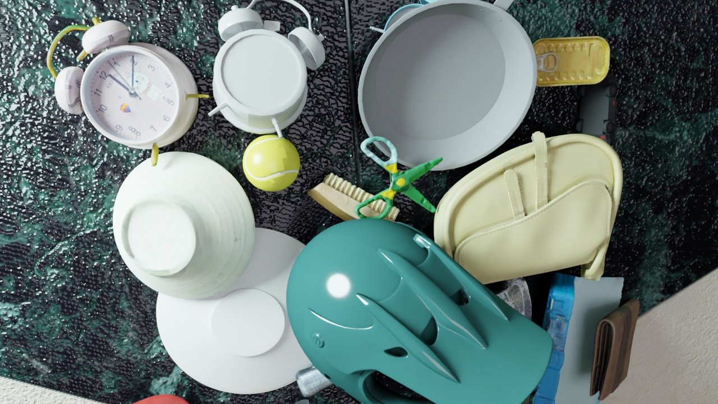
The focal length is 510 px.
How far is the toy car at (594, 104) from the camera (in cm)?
64.6
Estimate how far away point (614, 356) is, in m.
0.696
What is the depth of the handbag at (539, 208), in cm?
62.0
